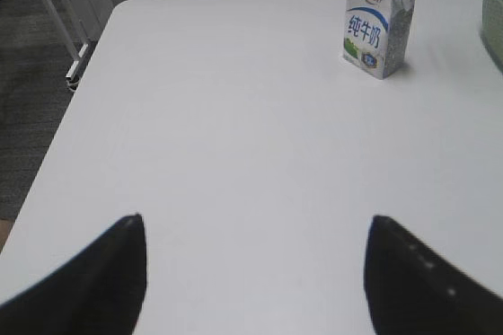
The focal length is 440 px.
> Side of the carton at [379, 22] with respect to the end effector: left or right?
right
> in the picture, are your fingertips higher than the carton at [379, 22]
no
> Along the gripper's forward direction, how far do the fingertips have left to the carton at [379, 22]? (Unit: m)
0.353
